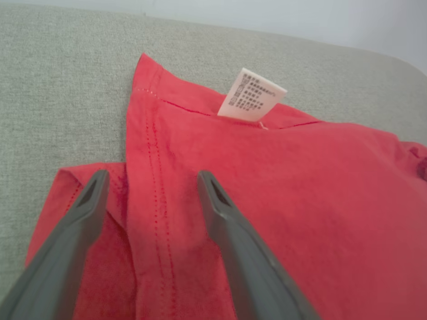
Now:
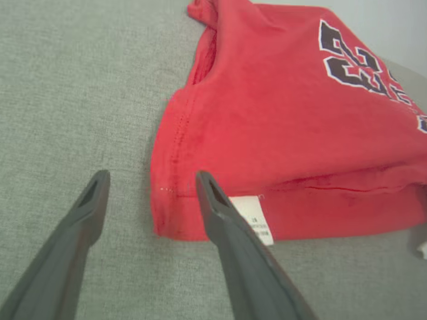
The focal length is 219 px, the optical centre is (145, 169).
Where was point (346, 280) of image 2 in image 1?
out of view
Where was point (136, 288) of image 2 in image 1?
out of view
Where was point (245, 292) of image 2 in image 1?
on the gripper
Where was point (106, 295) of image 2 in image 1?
out of view
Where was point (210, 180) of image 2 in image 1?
on the gripper
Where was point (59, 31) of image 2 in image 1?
out of view
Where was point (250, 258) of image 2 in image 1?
on the gripper
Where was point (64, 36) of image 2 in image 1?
out of view
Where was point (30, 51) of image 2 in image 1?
out of view
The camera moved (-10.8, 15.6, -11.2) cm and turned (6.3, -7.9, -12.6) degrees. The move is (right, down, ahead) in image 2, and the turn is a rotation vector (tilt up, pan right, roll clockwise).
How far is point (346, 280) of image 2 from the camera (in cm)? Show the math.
Same point in image 1: out of view, so can't triangulate
Depth by eye ~ 14.8 cm
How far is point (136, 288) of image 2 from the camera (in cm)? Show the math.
Same point in image 1: out of view, so can't triangulate
Depth by eye ~ 12.0 cm
